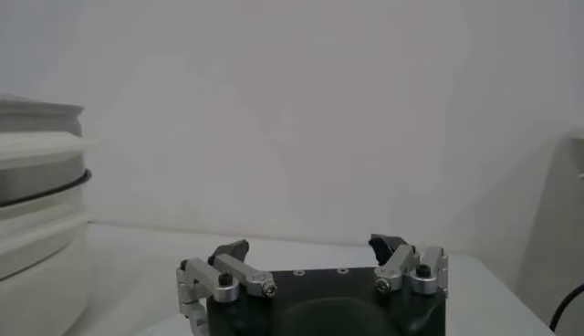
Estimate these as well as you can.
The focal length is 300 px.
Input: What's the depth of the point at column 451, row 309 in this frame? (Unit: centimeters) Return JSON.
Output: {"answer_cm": 35}
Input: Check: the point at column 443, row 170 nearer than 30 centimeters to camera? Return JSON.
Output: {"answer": false}
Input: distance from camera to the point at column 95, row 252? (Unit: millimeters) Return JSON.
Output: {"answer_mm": 473}
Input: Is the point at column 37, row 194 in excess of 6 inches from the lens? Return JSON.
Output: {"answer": true}
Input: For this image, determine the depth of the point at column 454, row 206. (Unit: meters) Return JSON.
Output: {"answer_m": 0.50}
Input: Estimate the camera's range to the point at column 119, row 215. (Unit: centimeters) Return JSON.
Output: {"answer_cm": 60}
